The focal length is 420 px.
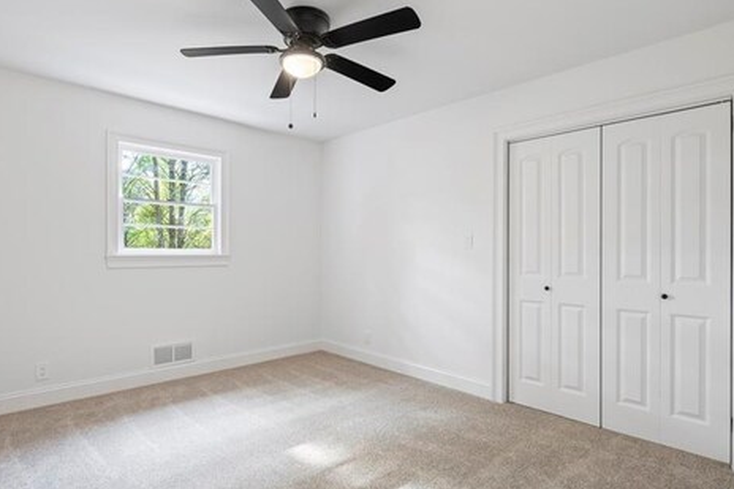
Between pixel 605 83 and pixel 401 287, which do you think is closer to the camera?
pixel 605 83

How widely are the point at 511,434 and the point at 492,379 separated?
27.2 inches

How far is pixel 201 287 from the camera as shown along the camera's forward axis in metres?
4.03

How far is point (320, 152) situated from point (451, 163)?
1847 mm

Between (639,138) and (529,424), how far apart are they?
6.86ft

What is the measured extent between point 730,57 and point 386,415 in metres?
3.08

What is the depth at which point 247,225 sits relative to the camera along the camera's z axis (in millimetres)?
4447

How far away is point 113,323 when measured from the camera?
3390 millimetres

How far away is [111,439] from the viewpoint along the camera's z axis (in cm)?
256

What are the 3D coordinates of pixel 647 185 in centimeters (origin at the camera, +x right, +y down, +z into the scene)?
(180, -38, 304)

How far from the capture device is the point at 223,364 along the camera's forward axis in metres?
4.17

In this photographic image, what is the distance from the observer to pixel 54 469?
2.16 m

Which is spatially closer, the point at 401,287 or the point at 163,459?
the point at 163,459

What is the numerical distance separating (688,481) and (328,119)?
147 inches

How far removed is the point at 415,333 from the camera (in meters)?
4.24

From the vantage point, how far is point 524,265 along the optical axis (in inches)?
142

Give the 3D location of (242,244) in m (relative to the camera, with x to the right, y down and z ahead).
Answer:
(-1.36, 0.00, 4.40)

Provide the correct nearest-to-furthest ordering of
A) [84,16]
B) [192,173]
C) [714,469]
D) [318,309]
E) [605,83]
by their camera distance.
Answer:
[84,16]
[714,469]
[605,83]
[192,173]
[318,309]

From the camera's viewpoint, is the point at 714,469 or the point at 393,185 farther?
the point at 393,185

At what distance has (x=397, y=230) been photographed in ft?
14.5

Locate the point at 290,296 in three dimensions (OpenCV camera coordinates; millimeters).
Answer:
(-927, 609, 4859)

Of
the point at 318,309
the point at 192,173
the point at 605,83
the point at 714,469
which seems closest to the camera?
the point at 714,469

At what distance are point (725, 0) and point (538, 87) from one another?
3.67 ft
